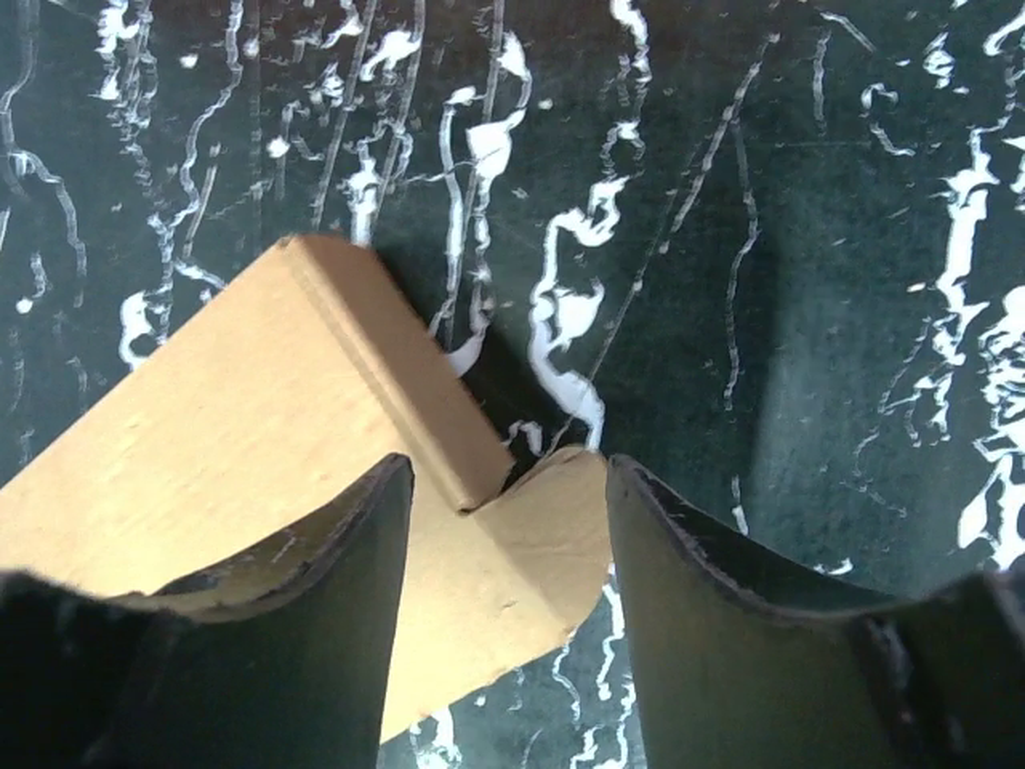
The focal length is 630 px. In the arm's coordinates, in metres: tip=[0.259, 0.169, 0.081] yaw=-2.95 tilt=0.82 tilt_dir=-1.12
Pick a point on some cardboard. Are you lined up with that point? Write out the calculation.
Cardboard: at (308, 375)
Spot straight below the gripper: (566, 432)
Gap right in the picture ≈ -0.063 m
Gap up in the picture ≈ 0.021 m
Picture right, in the arm's axes = (cos(yaw), sin(yaw)) = (cos(-2.95), sin(-2.95)) = (-0.982, -0.190)
Picture up, in the arm's axes = (-sin(yaw), cos(yaw)) = (0.190, -0.982)
Move = gap right × picture right + gap up × picture up = -0.063 × (-0.982, -0.190) + 0.021 × (0.190, -0.982) = (0.066, -0.009) m
Target = tip + move = (0.259, 0.169) + (0.066, -0.009) = (0.325, 0.160) m
Length of the move = √(0.066² + (-0.009)²) = 0.067 m
Lined up (within 0.02 m)? 0.067 ≥ 0.02, so no
